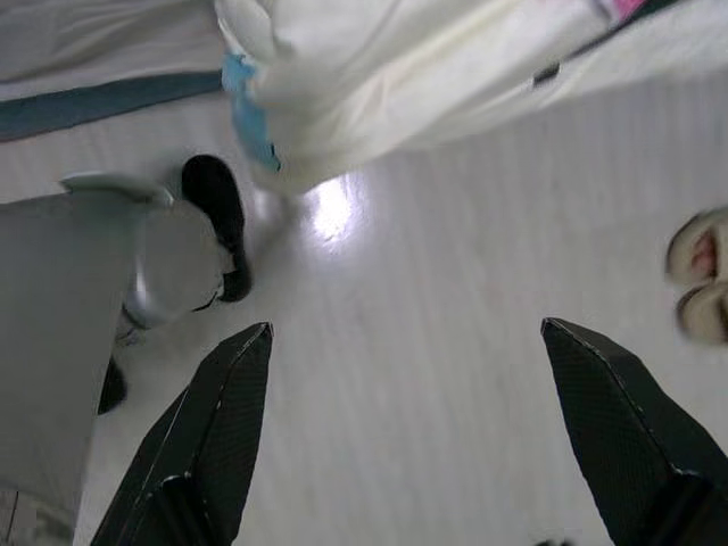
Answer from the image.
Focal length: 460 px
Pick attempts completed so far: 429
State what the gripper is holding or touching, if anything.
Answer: The gripper isn't holding or touching anything; its jaws are open above the floor.
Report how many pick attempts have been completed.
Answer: 429 pick attempts
in the picture how much farther away the surface at <646, 150> is than the surface at <184, 112>
In inches, please. A rough figure will do. Leave out the unit.
Answer: 5
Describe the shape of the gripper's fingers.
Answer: Long, angled and tapering
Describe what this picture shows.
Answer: Two black gripper fingers are open above a pale, shiny floor, with white fabric hanging at the top, a person's dark shoe and light trouser leg on the left beside a grey surface, and beige footwear at the right edge.
How far is the surface at <404, 275> away from the pale floor at pixel <456, 375>? In inches, please. A rough figure will do. Leave out the unit.
Answer: 7
